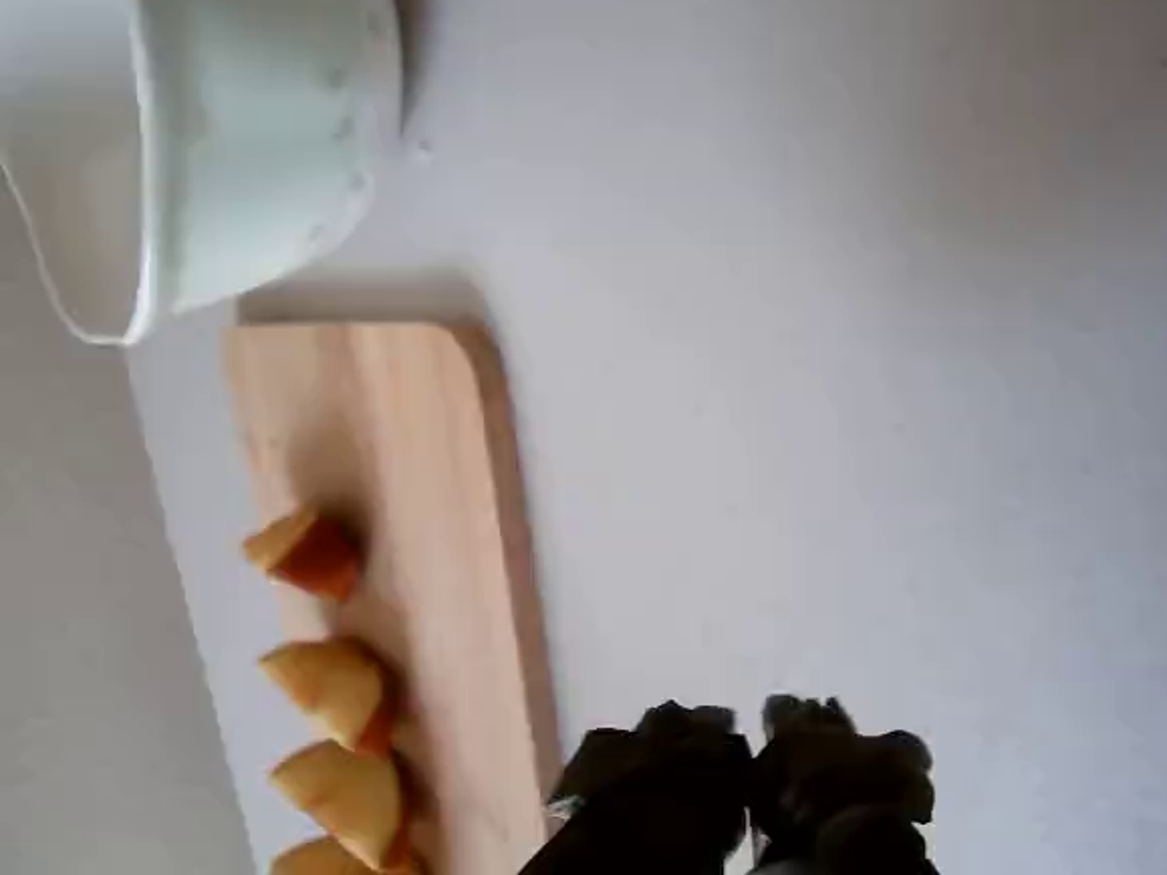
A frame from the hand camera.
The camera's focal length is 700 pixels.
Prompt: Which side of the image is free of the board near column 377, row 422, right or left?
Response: Right.

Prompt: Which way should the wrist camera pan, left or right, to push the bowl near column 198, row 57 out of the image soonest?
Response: Right.

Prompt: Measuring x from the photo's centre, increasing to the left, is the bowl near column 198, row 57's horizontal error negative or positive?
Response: Positive.

